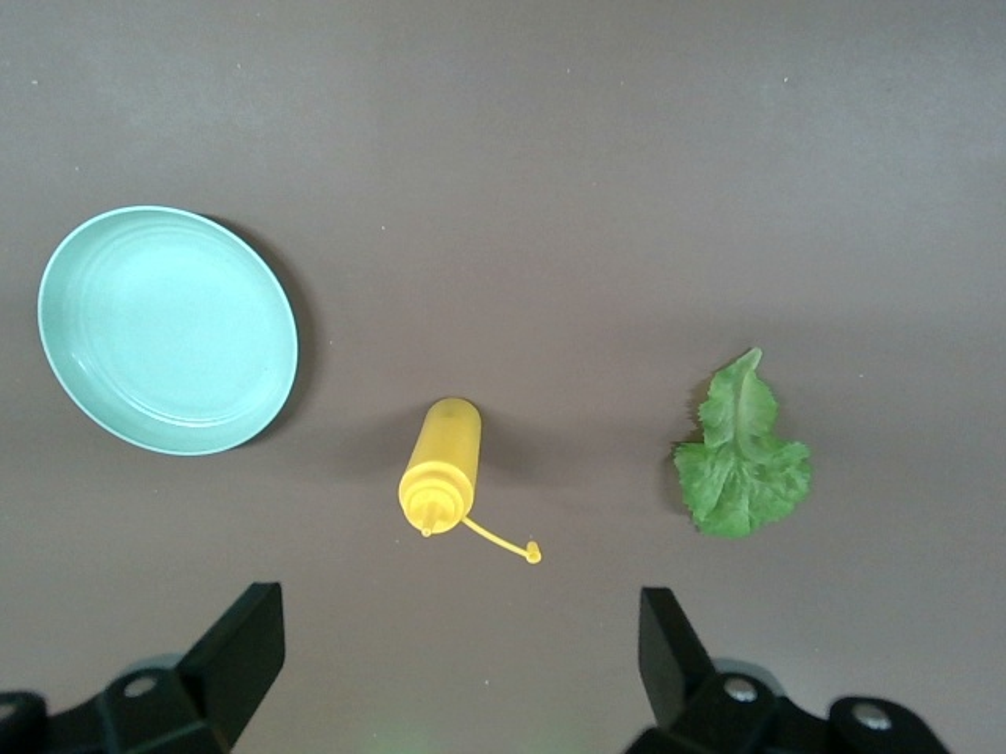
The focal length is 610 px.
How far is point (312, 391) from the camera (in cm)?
50.9
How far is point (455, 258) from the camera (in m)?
0.48
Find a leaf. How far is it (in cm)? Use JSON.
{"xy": [745, 478], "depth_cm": 52.5}
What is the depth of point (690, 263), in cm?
48.0
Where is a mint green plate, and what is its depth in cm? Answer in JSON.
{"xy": [168, 330], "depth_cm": 48.7}
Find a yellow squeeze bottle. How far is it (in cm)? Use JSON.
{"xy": [437, 483], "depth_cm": 37.3}
